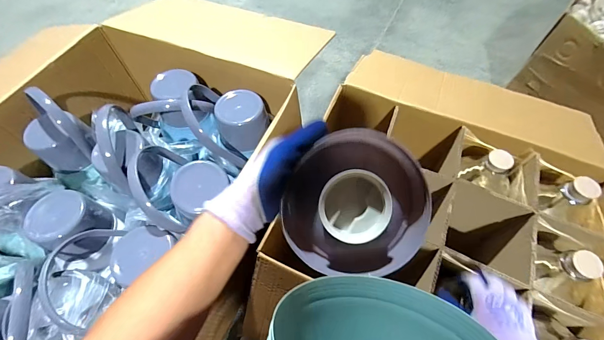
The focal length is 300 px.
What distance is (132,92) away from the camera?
2.603 ft

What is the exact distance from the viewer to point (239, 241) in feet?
0.99

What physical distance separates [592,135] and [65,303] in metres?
1.06

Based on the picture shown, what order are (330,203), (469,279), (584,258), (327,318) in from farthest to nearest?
(584,258)
(469,279)
(330,203)
(327,318)

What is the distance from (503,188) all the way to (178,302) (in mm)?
661

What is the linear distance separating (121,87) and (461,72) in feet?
3.99

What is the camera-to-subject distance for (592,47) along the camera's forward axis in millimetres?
864

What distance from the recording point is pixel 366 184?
0.34m

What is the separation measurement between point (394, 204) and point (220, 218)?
0.20m

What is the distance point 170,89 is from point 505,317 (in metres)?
0.66

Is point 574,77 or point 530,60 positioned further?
point 530,60

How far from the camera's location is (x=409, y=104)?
2.171 feet

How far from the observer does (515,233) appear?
605mm

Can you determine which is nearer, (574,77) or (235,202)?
(235,202)

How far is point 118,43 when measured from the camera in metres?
0.73

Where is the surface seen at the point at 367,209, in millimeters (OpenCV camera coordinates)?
(73, 44, 338)

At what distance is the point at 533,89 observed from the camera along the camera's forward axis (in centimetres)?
104.4

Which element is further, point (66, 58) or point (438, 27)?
point (438, 27)

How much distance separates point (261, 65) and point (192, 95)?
226 millimetres

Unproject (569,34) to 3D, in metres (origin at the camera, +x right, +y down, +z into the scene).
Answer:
(0.797, -0.403, 0.903)

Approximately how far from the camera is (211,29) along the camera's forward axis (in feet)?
2.56

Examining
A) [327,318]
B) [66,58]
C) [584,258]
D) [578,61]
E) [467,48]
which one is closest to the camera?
[327,318]

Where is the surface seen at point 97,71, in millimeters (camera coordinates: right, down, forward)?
(-479, -231, 711)
